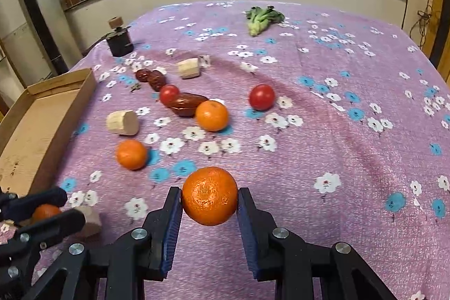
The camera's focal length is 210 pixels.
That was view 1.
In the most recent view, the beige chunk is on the left.
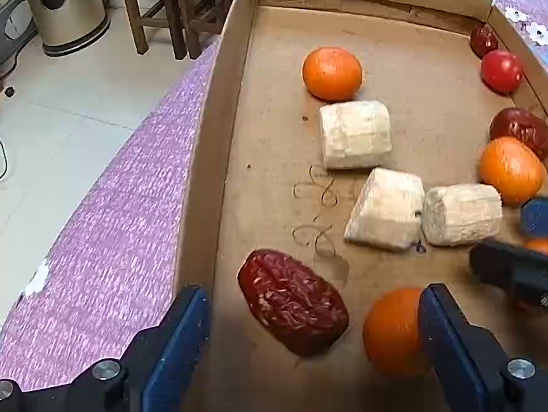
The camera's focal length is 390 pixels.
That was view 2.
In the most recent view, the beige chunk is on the right.
